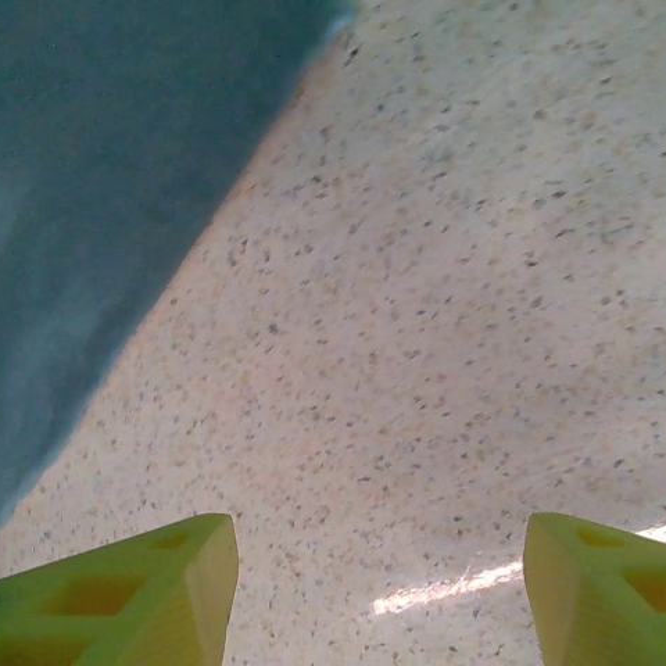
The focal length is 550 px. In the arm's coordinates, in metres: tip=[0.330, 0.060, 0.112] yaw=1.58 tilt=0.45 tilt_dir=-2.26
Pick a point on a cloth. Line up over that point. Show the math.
Cloth: pixel (93, 125)
Going straight down, the gripper lands at: (482, 390)
Error right in the image ≈ -0.162 m
Error up in the image ≈ 0.100 m
Image right, in the arm's axes = (cos(yaw), sin(yaw)) = (cos(1.58), sin(1.58)) = (-0.009, 1.000)
Image up, in the arm's axes = (-sin(yaw), cos(yaw)) = (-1.000, -0.009)
Move = error right * image right + error up * image up = -0.162 * (-0.009, 1.000) + 0.100 * (-1.000, -0.009) = (-0.099, -0.163) m
Goal = tip + move = (0.330, 0.060) + (-0.099, -0.163) = (0.231, -0.103) m
Distance to move = sqrt((-0.099)^2 + (-0.163)^2) = 0.191 m
Lined up before moving (within 0.02 m)? 0.191 >= 0.02, so no
